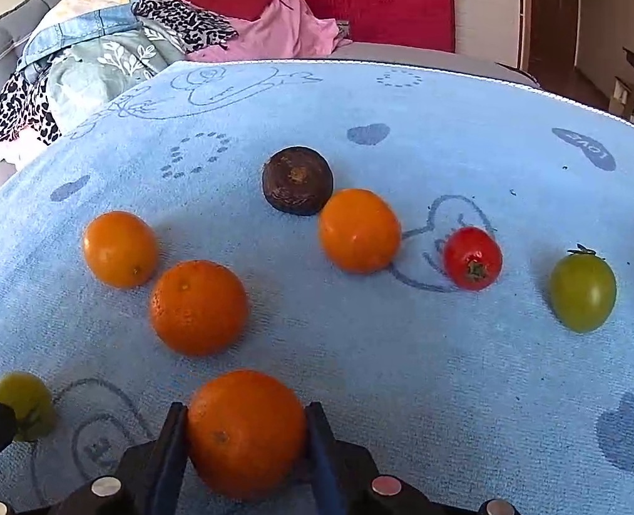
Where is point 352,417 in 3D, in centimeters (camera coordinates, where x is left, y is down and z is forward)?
(-1.4, 5.7, 13.1)

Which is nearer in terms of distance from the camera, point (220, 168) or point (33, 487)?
point (33, 487)

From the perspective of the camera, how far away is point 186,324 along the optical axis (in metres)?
0.134

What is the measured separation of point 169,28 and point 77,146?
904 millimetres

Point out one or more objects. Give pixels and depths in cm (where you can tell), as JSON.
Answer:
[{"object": "green tomato", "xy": [582, 291]}, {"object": "red tomato", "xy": [473, 257], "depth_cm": 16.0}, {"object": "blue towel", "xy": [435, 384], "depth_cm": 13.9}, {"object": "dark brown fruit", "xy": [298, 181], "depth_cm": 20.8}]

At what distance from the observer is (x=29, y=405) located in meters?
0.107

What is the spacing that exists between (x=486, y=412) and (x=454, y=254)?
0.069m

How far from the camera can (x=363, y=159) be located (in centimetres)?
25.6

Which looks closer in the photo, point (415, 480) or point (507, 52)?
point (415, 480)

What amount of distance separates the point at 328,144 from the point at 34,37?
1.182 meters

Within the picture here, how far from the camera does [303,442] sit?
10.2 cm

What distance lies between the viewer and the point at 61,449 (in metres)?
0.115

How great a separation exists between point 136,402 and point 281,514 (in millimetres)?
74

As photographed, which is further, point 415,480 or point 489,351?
point 489,351

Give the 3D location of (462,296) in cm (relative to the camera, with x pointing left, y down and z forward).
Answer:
(-6.8, 1.6, 17.0)

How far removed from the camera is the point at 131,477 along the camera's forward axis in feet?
0.225

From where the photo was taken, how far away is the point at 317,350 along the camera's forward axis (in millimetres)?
152

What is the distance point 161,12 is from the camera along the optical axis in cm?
103.8
